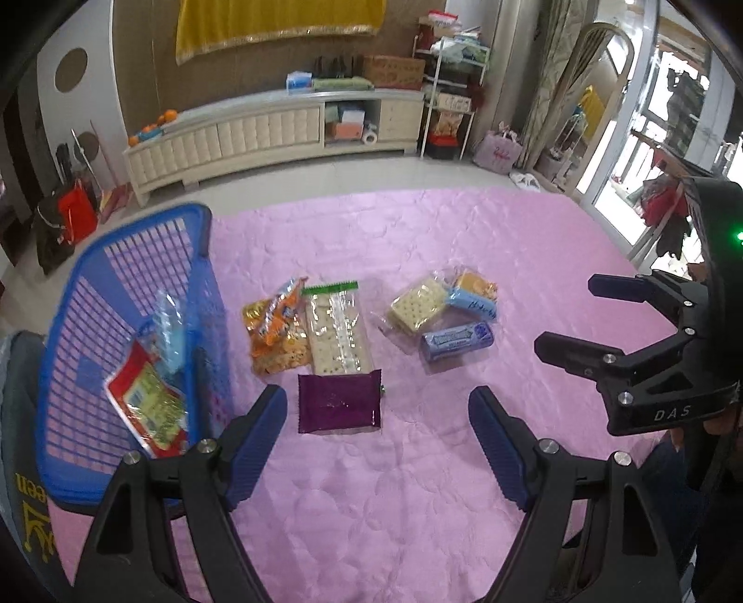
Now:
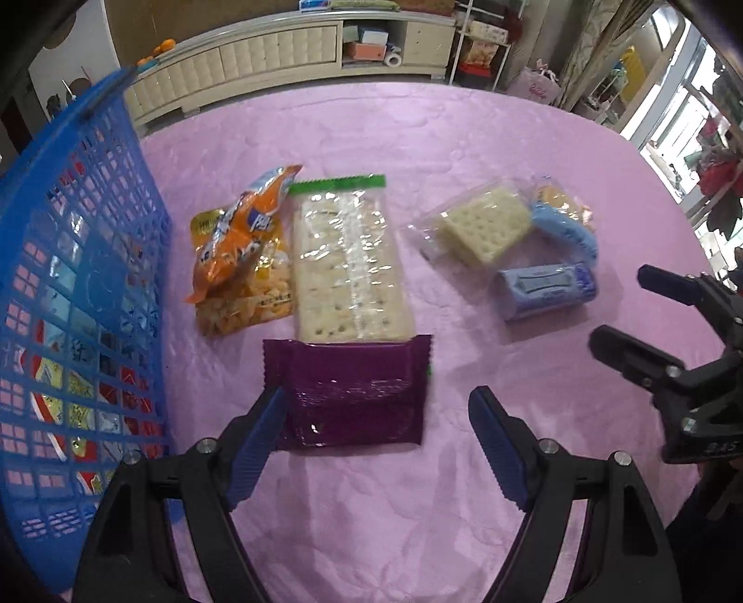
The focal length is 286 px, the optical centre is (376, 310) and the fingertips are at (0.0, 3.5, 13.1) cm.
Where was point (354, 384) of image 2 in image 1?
[343, 395]
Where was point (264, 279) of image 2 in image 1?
[292, 344]
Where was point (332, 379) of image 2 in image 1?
[332, 393]
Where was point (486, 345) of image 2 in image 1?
[417, 376]
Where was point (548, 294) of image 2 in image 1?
[453, 344]
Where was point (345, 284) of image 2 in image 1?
[337, 347]
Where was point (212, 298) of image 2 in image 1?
[263, 355]
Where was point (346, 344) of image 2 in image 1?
[338, 375]
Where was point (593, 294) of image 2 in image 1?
[490, 340]
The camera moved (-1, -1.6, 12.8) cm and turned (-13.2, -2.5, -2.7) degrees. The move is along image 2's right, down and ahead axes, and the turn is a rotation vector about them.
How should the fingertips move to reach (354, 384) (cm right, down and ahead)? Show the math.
Match in image 1: (343, 395)
Lens distortion: small
Without the rotation = (343, 395) rotated by (13.2, 2.5, 2.7) degrees = (354, 325)
Shift in y = 325 - 384 = -59 px
Pixels from centre = 325 - 310 = 15 px
Depth = (focal length × move down - pixels from centre × move ahead) / shift = (286 × (-1.6) - 15 × 12.8) / (-59) = (-457.6 - 192) / (-59) = -649.6 / (-59) = 11.0 cm
Right of the camera = (x - centre x) × depth / focal length = (354 - 376) × 11.0 / 286 = -0.8 cm
Down from the camera = (y - centre y) × depth / focal length = (384 - 310) × 11.0 / 286 = 2.8 cm
Offset = (right, down, depth) - fingertips = (-0.8, 2.8, 11.0) - (0.0, 3.5, 13.1) = (-0.8, -0.7, -2.1) cm
Would closing now pinch that exact spot? maybe
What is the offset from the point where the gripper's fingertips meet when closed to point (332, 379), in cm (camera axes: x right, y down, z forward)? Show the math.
Match in image 1: (332, 393)
Lens distortion: too large to triangulate
Depth ≈ 11.3 cm
Right of the camera = (x - centre x) × depth / focal length = (332 - 376) × 11.3 / 286 = -1.7 cm
Down from the camera = (y - centre y) × depth / focal length = (379 - 310) × 11.3 / 286 = 2.7 cm
Offset = (right, down, depth) - fingertips = (-1.7, 2.7, 11.3) - (0.0, 3.5, 13.1) = (-1.7, -0.8, -1.8) cm
Would closing now pinch that exact spot? maybe
